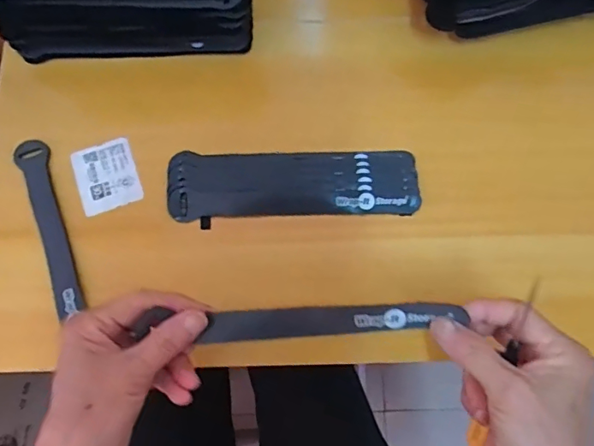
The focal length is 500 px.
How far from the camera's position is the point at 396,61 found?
17.67 inches

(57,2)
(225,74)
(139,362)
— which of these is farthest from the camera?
(225,74)

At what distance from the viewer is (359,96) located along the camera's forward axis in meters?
0.446

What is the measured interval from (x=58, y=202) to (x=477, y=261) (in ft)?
1.109

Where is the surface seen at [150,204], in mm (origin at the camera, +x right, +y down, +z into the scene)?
(-119, -15, 404)

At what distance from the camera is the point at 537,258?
40.6 centimetres

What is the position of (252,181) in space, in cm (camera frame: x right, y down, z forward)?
(-3.7, -3.4, 41.4)

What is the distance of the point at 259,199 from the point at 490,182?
0.196 metres

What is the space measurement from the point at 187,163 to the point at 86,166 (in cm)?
8.6

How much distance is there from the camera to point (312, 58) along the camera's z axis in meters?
0.458

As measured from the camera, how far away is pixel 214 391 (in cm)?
50.1

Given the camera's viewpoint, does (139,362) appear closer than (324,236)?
Yes

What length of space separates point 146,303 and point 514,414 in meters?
0.217

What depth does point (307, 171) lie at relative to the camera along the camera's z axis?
1.355 feet

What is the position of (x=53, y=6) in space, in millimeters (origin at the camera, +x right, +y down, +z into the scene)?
(-194, -173, 394)

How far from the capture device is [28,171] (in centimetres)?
40.9

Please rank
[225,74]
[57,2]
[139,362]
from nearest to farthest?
[139,362] < [57,2] < [225,74]

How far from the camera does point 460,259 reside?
392 mm

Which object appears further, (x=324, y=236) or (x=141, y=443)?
(x=141, y=443)

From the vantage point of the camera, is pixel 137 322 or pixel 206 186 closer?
pixel 137 322

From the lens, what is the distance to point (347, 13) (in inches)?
18.35

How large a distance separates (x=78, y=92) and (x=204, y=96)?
109 mm

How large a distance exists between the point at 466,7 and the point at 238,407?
0.500 meters
